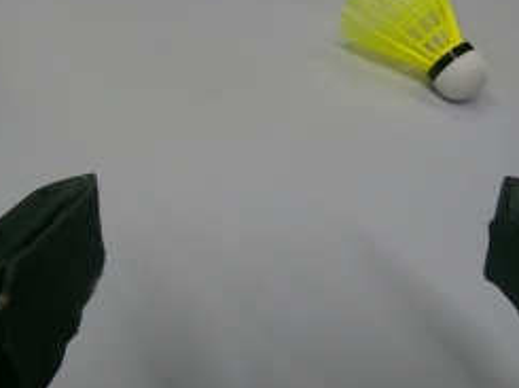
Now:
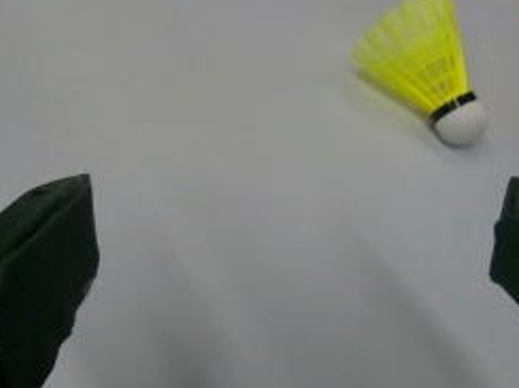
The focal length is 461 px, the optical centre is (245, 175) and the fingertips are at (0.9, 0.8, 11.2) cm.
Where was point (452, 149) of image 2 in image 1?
[454, 105]
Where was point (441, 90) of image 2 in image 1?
[435, 44]
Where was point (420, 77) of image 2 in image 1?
[412, 34]
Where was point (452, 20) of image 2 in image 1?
out of view
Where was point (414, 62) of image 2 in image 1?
[403, 19]
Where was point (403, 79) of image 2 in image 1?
[394, 40]
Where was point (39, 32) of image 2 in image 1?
[10, 40]
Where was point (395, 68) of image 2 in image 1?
[384, 29]
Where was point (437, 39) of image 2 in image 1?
out of view
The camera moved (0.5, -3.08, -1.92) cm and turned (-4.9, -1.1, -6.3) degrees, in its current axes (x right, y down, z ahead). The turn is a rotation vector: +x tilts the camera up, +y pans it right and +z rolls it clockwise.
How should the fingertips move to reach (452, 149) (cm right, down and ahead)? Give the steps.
Same point in image 1: (454, 105)
Lens distortion: small
With the camera's turn undone = (454, 105) rotated by (4.9, 1.1, 6.3) degrees = (477, 88)
Shift in y = 88 - 149 = -61 px
Pixels from centre = 88 - 175 = -87 px
Depth = (focal length * move down - pixels from centre * move ahead) / shift = (461 * (-3.08) - (-87) * (-1.92)) / (-61) = (-1419.88 - 167.04) / (-61) = -1586.92 / (-61) = 26.0 cm
Right of the camera = (x - centre x) * depth / focal length = (452 - 245) * 26.0 / 461 = 11.7 cm
Down from the camera = (y - centre y) * depth / focal length = (149 - 175) * 26.0 / 461 = -1.5 cm
Offset = (right, down, depth) - fingertips = (11.7, -1.5, 26.0) - (0.9, 0.8, 11.2) = (10.8, -2.3, 14.8) cm
Would the fingertips close on that exact spot? no
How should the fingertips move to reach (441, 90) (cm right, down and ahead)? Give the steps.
Same point in image 1: (435, 44)
Lens distortion: small
With the camera's turn undone = (435, 44) rotated by (4.9, 1.1, 6.3) degrees = (467, 22)
Shift in y = 22 - 90 = -68 px
Pixels from centre = 22 - 175 = -153 px
Depth = (focal length * move down - pixels from centre * move ahead) / shift = (461 * (-3.08) - (-153) * (-1.92)) / (-68) = (-1419.88 - 293.76) / (-68) = -1713.64 / (-68) = 25.2 cm
Right of the camera = (x - centre x) * depth / focal length = (441 - 245) * 25.2 / 461 = 10.7 cm
Down from the camera = (y - centre y) * depth / focal length = (90 - 175) * 25.2 / 461 = -4.6 cm
Offset = (right, down, depth) - fingertips = (10.7, -4.6, 25.2) - (0.9, 0.8, 11.2) = (9.8, -5.4, 14.0) cm
Would the fingertips close on that exact spot? no
